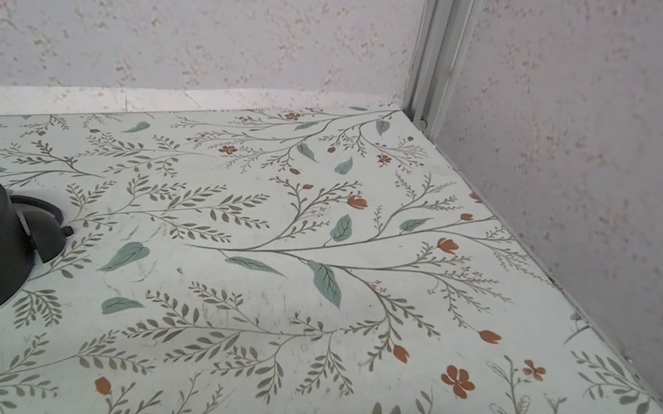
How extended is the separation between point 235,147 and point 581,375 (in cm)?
29.9

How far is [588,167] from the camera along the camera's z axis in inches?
13.14

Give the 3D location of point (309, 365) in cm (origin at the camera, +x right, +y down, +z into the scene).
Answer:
(-1.2, 7.9, 20.9)

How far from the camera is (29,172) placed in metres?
0.302

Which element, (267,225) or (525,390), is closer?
(525,390)

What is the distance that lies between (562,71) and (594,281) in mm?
157

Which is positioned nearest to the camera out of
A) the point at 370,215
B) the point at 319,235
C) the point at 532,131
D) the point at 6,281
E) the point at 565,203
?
the point at 6,281

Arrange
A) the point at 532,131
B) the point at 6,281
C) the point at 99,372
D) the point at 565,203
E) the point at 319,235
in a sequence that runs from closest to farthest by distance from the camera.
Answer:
the point at 99,372, the point at 6,281, the point at 319,235, the point at 565,203, the point at 532,131

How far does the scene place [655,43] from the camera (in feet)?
0.957

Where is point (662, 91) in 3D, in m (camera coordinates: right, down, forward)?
(0.207, -0.066, 0.287)

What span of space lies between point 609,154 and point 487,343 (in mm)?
174

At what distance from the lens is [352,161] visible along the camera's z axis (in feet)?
1.235

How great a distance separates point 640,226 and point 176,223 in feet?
1.046

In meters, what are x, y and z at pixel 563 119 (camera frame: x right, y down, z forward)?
(0.183, -0.063, 0.354)

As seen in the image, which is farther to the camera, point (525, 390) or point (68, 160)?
point (68, 160)

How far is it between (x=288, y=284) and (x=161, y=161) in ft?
0.547

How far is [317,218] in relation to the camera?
306 mm

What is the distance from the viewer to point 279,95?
0.485m

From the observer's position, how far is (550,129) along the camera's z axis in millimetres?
366

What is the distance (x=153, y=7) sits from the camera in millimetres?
403

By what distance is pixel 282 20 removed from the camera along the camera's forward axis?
0.445 m

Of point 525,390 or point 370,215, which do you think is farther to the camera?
point 370,215

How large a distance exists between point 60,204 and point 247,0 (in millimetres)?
264
